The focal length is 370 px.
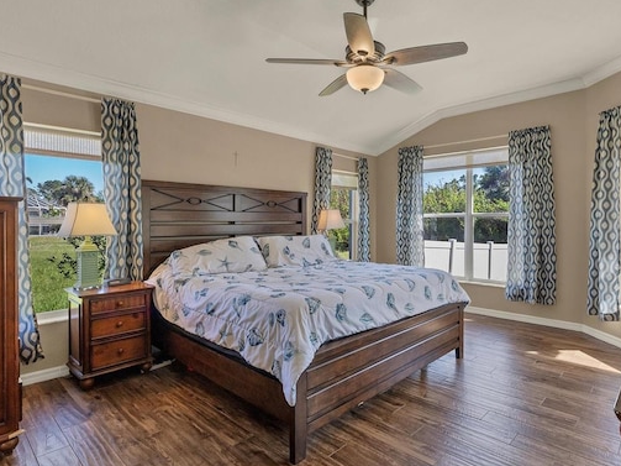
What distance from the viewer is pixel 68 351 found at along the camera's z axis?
3.33m

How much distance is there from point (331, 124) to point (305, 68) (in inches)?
52.7

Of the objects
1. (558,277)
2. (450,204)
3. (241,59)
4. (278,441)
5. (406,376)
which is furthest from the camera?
(450,204)

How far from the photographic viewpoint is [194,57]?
3.34m

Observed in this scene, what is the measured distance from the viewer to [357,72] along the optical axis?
2.47 m

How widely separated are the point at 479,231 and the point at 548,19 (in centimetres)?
294

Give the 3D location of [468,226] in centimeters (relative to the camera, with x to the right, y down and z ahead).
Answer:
(234, -9, 527)

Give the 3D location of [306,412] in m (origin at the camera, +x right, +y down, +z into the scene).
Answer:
(-0.01, 1.00, 2.10)

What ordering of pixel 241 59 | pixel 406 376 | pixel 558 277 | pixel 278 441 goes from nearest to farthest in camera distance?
1. pixel 278 441
2. pixel 406 376
3. pixel 241 59
4. pixel 558 277

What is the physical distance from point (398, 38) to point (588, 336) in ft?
12.4

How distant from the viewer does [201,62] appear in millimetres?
3421

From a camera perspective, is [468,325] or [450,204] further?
[450,204]

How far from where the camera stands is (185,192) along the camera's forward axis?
3954 mm

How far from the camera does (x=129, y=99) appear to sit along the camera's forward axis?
358 centimetres

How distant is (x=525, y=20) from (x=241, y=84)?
267 centimetres

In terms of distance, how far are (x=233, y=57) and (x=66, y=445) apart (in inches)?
124

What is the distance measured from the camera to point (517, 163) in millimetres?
4506

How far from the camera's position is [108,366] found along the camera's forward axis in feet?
10.0

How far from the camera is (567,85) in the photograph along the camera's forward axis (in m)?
4.09

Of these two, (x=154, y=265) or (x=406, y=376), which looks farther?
(x=154, y=265)

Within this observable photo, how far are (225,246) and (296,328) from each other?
1.87 m

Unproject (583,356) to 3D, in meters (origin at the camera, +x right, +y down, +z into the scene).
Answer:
(2.63, 1.19, 3.38)

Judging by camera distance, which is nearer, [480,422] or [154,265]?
[480,422]
